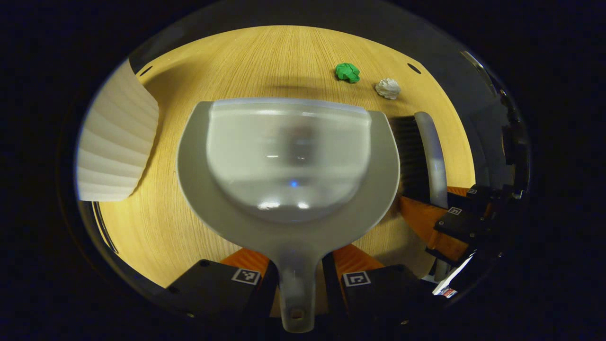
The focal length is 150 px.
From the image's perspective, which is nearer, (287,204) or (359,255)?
(359,255)

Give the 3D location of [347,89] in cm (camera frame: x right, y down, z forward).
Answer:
(7.5, -15.6, 20.6)

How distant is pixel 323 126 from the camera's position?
0.162 m

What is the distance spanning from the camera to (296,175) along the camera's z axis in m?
0.156

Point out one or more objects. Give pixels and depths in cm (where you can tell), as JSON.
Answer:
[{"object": "wooden desktop", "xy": [283, 57]}, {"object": "broom", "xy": [426, 151]}, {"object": "white ribbed garbage bin", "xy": [114, 147]}, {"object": "grey dustpan", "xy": [289, 161], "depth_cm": 15.7}]

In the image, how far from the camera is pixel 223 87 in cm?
17.4

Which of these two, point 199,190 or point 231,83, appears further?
point 231,83

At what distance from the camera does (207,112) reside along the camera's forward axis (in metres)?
0.136

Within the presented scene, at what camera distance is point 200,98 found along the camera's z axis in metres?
0.165

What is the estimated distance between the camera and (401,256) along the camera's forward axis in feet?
0.549

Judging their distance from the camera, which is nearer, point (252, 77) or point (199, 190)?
point (199, 190)

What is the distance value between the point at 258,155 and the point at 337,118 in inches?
4.02

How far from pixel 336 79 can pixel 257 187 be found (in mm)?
232

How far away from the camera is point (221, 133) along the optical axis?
0.145 meters

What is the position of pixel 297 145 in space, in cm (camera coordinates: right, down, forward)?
(-0.6, -3.2, 16.0)

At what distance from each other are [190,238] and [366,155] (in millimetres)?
255

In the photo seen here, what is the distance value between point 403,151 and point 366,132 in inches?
3.44

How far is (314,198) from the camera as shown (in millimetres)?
153
